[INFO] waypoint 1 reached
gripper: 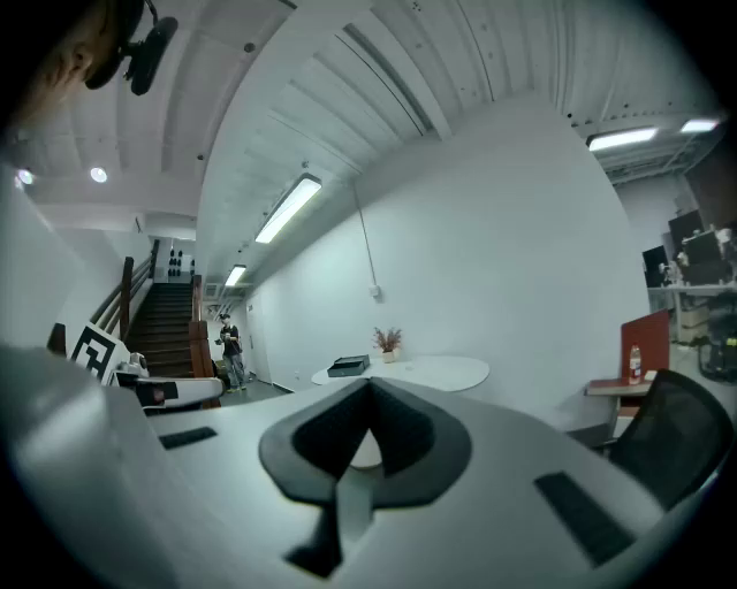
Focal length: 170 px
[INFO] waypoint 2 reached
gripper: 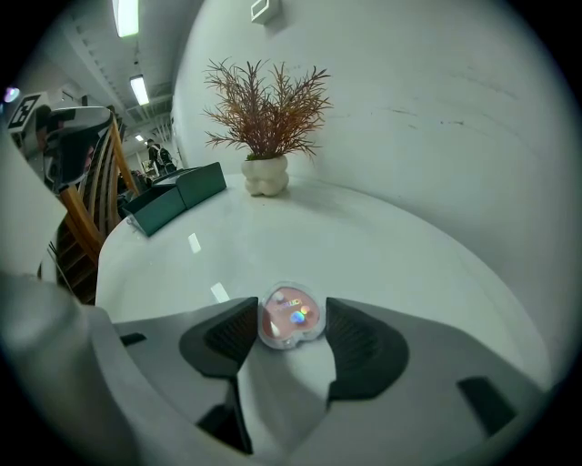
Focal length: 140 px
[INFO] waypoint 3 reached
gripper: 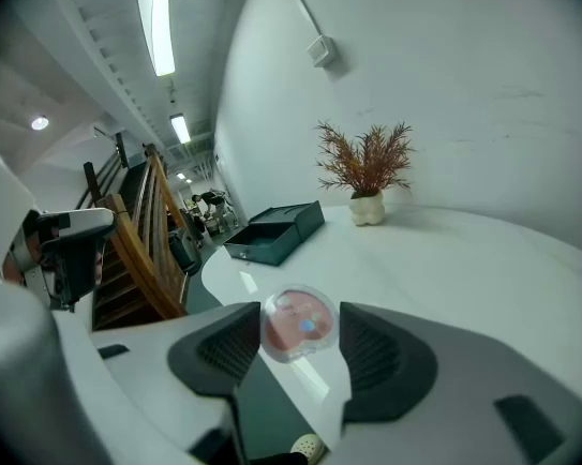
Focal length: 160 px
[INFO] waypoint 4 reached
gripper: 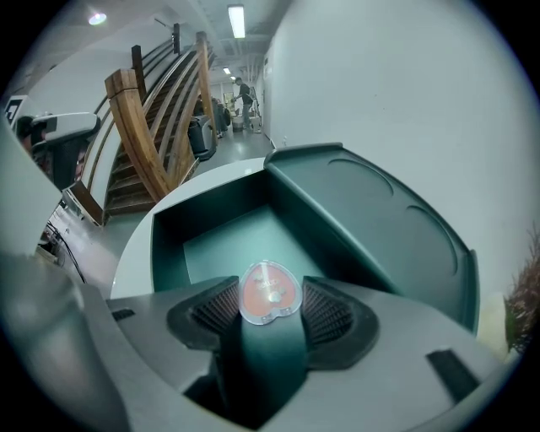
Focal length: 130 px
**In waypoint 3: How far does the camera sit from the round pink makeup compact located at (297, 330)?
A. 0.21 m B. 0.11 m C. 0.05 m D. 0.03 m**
B.

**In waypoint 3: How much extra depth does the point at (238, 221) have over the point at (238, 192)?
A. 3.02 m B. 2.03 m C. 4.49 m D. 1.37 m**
D.

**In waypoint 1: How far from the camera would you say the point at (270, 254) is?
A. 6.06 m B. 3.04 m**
B.

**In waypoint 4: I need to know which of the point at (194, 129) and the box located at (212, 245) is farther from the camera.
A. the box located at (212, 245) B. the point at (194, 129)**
B.

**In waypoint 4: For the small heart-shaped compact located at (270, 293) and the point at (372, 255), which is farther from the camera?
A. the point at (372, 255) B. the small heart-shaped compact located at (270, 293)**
B.

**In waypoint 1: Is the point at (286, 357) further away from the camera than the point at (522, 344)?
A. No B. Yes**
B.

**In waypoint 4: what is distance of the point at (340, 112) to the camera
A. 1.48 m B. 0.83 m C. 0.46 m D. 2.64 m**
C.

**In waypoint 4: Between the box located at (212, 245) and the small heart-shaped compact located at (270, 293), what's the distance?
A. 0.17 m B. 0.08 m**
B.

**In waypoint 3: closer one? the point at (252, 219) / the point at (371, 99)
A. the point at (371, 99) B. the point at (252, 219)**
A.

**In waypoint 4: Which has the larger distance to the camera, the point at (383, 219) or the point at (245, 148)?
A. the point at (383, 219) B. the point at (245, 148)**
B.

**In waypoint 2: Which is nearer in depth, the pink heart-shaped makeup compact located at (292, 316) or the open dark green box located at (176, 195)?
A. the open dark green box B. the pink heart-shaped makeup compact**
B.

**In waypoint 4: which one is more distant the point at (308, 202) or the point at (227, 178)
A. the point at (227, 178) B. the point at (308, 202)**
A.

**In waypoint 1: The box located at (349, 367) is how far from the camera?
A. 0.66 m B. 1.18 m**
B.

